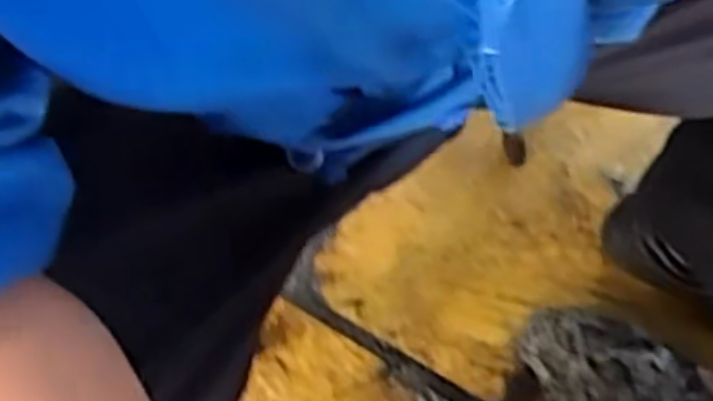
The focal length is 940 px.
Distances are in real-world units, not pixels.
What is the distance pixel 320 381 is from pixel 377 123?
1.575ft

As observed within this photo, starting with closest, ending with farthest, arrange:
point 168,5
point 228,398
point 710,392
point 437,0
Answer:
point 168,5 → point 437,0 → point 228,398 → point 710,392

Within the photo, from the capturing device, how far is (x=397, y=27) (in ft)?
1.292

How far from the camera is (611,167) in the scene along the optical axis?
982 millimetres

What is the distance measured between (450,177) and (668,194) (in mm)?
256

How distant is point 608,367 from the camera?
0.847 metres

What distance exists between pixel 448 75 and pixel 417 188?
0.501 m

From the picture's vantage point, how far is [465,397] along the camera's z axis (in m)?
0.887

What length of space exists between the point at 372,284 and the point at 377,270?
0.015m

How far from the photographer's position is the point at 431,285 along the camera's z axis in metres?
0.939

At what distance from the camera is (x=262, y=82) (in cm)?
41.0

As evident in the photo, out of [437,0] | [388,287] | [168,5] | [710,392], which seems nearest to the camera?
[168,5]

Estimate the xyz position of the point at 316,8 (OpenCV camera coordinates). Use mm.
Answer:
(-16, -76, 369)

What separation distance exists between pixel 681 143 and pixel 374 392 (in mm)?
365

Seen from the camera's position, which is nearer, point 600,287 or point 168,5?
point 168,5

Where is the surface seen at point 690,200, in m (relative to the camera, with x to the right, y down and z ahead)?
(0.272, 0.000, 0.764)

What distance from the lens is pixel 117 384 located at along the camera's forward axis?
33.1cm

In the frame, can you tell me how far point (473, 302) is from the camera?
3.053 feet

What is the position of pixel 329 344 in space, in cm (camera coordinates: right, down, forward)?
(-2.7, 14.2, 92.3)

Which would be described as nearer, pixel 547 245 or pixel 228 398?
pixel 228 398

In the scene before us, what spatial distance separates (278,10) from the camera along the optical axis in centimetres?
36.3

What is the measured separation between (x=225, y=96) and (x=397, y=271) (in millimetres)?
553

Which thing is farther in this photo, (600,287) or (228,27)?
(600,287)
